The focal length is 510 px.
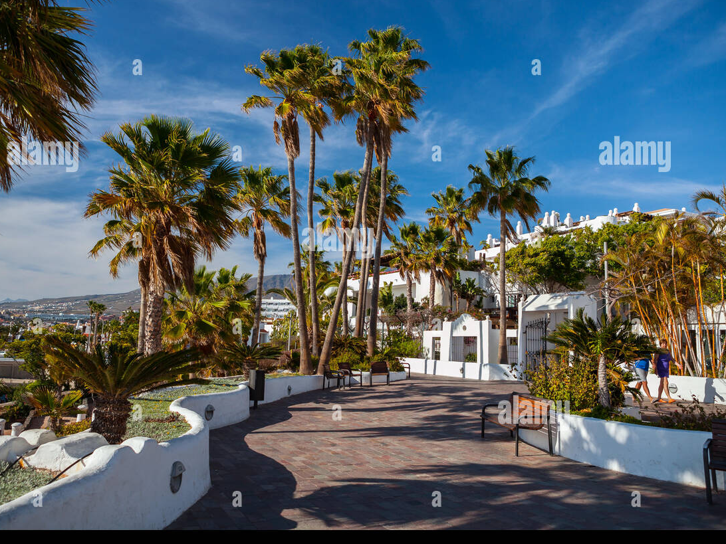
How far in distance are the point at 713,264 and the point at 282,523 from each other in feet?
52.9

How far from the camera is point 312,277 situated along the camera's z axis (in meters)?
20.4

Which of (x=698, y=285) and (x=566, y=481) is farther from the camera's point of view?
(x=698, y=285)

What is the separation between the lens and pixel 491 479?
669 centimetres

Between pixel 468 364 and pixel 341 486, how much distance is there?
19437mm

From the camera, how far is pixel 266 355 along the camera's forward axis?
15.3 metres

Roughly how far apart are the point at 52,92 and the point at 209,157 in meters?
7.14

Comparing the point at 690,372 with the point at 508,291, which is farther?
the point at 508,291

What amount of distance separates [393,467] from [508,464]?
1767 mm

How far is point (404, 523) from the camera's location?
16.2 ft

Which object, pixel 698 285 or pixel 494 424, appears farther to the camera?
pixel 698 285

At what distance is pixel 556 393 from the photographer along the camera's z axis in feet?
30.2

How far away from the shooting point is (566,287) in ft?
129

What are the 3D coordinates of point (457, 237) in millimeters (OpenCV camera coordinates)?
(6855, -2540, 37581)

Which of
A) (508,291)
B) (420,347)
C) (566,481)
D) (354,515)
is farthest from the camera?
(508,291)

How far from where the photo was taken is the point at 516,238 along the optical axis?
34117mm

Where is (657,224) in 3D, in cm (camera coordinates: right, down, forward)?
(944, -152, 1681)

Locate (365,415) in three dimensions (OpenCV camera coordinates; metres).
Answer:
(0.06, 3.50, 12.37)

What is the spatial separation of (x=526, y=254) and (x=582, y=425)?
107 ft

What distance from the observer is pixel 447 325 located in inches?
1119

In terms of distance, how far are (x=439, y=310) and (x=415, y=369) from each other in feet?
20.8

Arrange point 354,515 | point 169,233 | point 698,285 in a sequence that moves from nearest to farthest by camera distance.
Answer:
1. point 354,515
2. point 169,233
3. point 698,285

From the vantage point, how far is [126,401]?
6.39m
